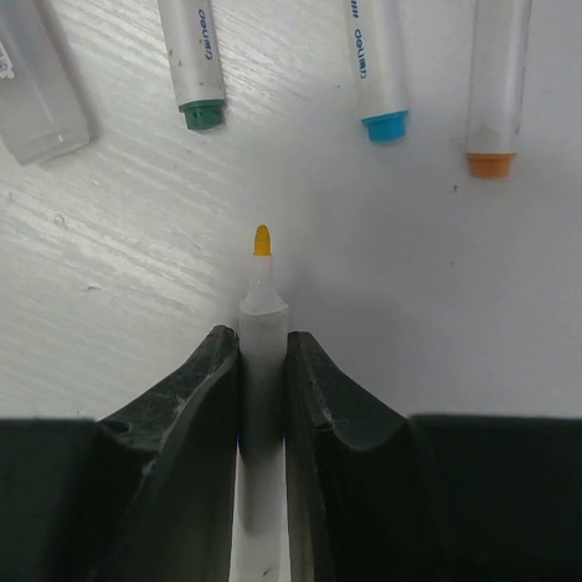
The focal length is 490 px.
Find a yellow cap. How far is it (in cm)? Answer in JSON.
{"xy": [485, 165], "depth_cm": 13.5}
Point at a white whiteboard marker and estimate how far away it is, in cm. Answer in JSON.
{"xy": [184, 8], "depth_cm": 12.5}
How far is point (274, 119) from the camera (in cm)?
13.8
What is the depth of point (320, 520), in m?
0.06
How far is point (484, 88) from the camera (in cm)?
12.8
